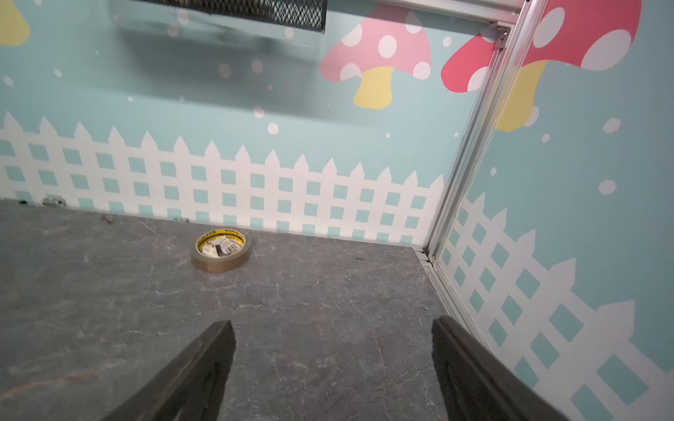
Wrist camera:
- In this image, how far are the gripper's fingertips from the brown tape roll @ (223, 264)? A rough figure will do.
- 36 cm
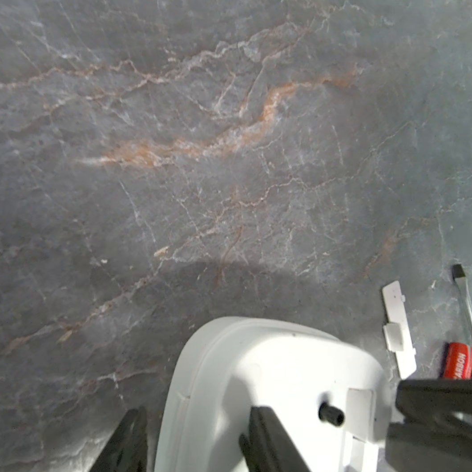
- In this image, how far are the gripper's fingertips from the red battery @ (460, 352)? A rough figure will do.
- 21 cm
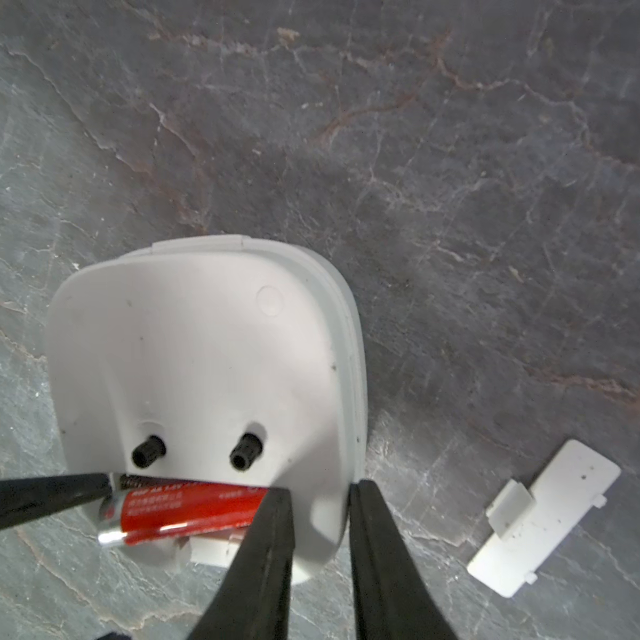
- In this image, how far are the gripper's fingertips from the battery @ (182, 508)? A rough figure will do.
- 4 cm
